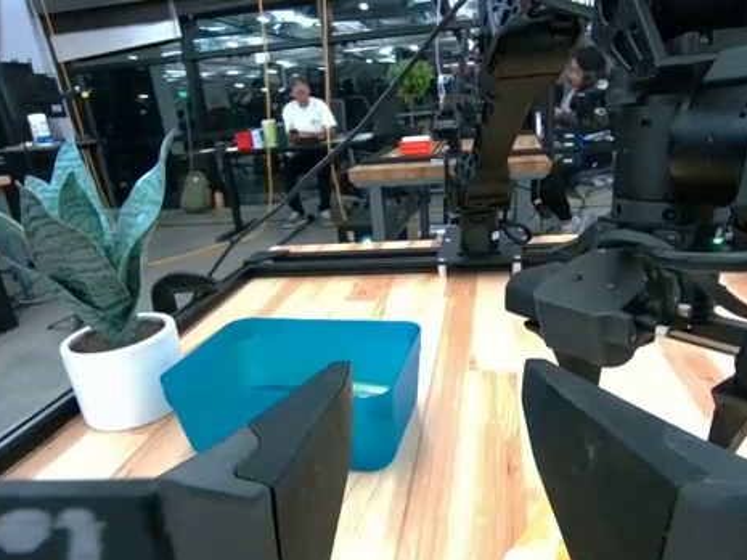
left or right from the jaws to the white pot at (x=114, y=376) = Left.
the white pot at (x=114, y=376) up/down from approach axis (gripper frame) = Down 6 inches.
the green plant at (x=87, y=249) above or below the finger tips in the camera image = Above.
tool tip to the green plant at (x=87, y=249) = 15 inches.
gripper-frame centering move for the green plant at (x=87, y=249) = Left 10 inches, down 2 inches.
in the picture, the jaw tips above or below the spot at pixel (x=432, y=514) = Above.
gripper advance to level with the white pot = 11 inches.
